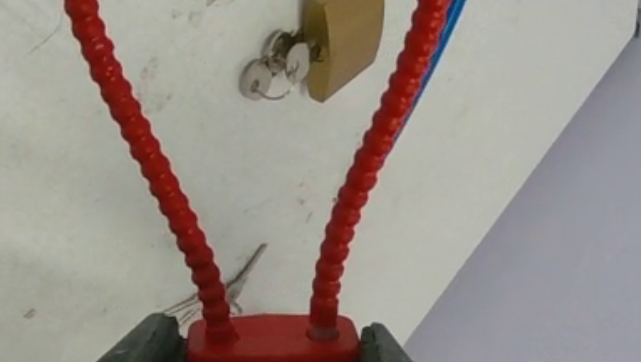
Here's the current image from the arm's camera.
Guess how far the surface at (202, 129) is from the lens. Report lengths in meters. about 0.339 meters
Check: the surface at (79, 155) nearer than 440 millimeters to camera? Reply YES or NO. YES
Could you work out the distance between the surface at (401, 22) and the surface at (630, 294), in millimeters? about 471 millimeters
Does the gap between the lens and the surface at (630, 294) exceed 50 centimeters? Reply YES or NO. YES
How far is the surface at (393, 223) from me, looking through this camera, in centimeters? about 56.2 centimeters
